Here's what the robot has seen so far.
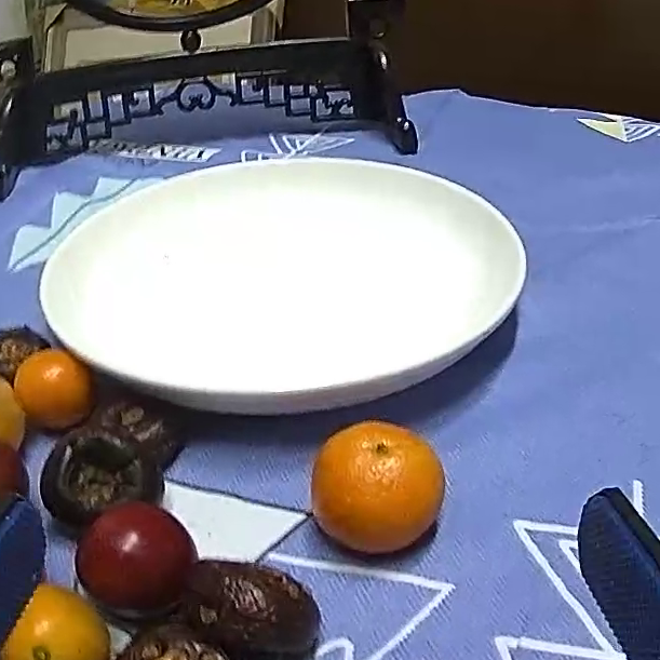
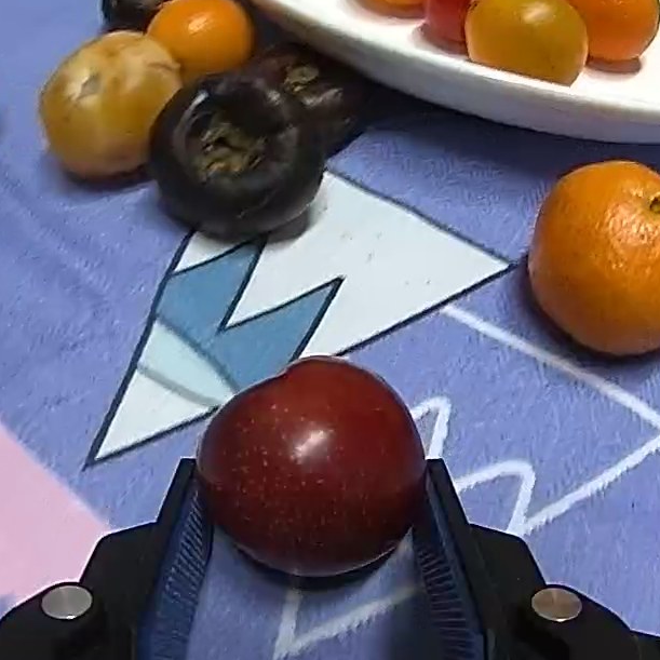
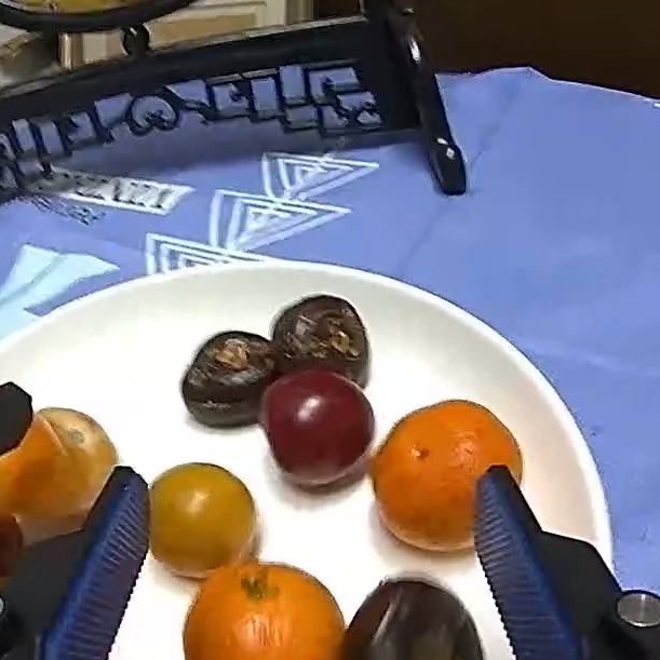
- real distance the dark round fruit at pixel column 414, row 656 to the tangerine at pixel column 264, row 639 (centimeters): 3.6
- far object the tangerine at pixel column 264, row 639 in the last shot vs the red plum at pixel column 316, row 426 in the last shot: red plum
